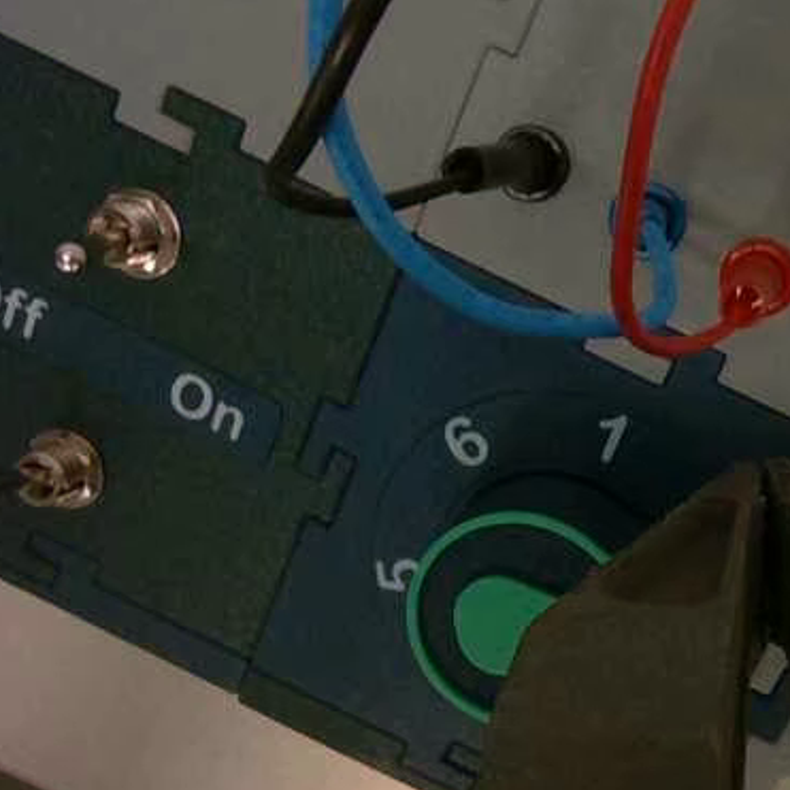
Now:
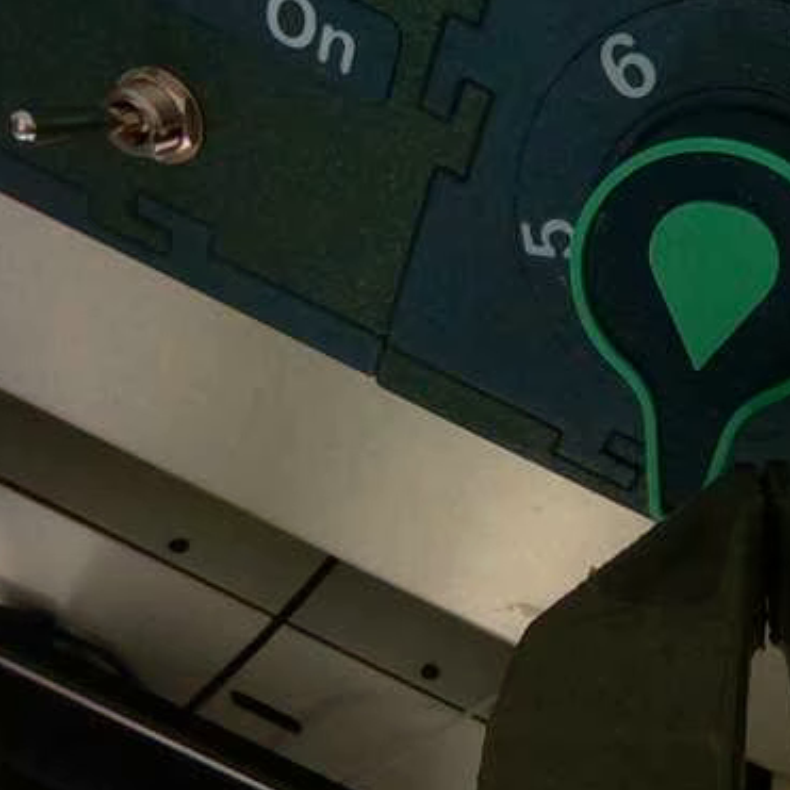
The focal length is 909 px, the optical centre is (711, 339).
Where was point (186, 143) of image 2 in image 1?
[86, 493]
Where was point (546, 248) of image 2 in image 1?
[396, 582]
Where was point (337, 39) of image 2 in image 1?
[229, 413]
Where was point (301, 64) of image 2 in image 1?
[196, 432]
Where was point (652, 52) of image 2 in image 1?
[485, 431]
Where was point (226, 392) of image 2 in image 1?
[89, 688]
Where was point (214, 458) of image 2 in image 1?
[65, 758]
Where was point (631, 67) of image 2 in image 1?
[468, 442]
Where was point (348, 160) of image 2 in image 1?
[229, 509]
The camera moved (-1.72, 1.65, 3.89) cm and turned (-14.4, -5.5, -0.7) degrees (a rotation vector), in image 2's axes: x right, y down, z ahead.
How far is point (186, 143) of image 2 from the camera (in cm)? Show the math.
Same point in image 1: (86, 493)
Lens distortion: small
Without the rotation = (86, 493) rotated by (14.4, 5.5, 0.7) degrees = (212, 254)
Disparity in y = 254 − 143 = 111 px
Pixels from centre = 254 − 339 = -85 px
Depth = (focal length × move down − pixels from centre × move ahead) ÷ disparity = (909 × 1.65 − (-85) × 3.89) ÷ 111 = (1499.85 − (-330.65)) ÷ 111 = 1830.5 ÷ 111 = 16.5 cm
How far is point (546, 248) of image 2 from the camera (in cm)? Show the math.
Same point in image 1: (396, 582)
Lens distortion: small
Without the rotation = (396, 582) rotated by (14.4, 5.5, 0.7) degrees = (498, 341)
Disparity in y = 341 − 248 = 93 px
Pixels from centre = 341 − 339 = 2 px
Depth = (focal length × move down − pixels from centre × move ahead) ÷ disparity = (909 × 1.65 − 2 × 3.89) ÷ 93 = (1499.85 − 7.78) ÷ 93 = 1492.07 ÷ 93 = 16.0 cm
